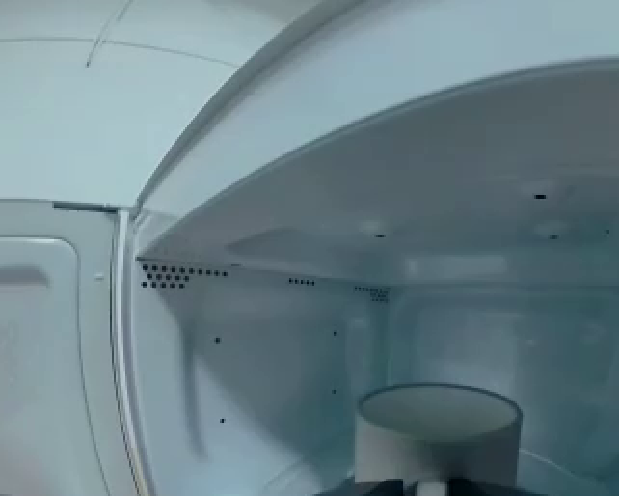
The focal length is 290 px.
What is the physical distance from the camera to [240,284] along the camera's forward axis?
237 millimetres

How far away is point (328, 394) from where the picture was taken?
0.281m

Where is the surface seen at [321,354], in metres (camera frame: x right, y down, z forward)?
(0.008, 0.104, 0.286)

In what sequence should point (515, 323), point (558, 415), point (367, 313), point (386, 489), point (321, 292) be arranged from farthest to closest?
point (367, 313) → point (321, 292) → point (515, 323) → point (558, 415) → point (386, 489)

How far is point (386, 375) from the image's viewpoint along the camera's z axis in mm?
321

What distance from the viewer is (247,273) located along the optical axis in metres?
0.242

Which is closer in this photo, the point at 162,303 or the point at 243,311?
the point at 162,303

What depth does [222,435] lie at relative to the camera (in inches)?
8.19

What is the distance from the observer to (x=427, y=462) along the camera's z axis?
0.085m

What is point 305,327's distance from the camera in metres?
0.278

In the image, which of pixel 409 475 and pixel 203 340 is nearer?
pixel 409 475

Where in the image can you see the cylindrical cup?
[438,423]

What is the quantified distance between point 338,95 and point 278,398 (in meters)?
0.255

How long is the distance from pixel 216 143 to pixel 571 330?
10.75 inches

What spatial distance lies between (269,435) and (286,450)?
0.023 metres

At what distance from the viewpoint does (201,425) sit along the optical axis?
0.198m

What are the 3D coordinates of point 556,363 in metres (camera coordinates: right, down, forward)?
(0.208, 0.091, 0.175)

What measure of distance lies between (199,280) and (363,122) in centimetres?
18.8
